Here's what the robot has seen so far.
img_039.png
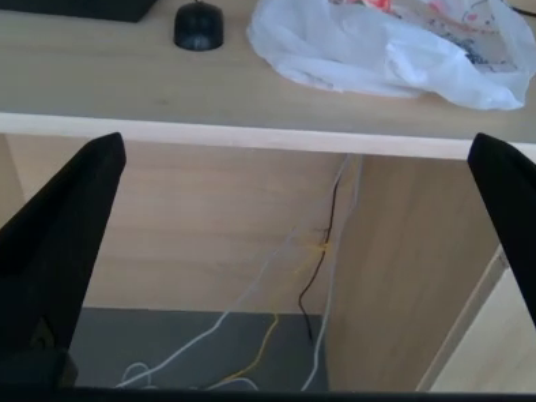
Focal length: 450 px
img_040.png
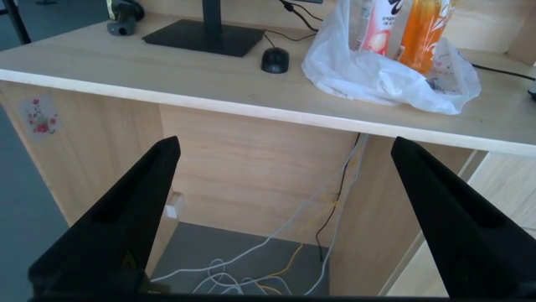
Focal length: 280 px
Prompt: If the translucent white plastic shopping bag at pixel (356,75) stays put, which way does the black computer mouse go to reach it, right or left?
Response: right

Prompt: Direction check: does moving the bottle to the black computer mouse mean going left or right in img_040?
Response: left

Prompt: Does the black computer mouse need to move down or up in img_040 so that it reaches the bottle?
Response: up

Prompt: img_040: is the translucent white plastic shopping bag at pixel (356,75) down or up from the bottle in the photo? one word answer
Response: down

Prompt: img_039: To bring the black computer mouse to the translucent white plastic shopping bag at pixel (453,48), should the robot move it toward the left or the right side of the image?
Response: right

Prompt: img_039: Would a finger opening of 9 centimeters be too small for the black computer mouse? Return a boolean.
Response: false

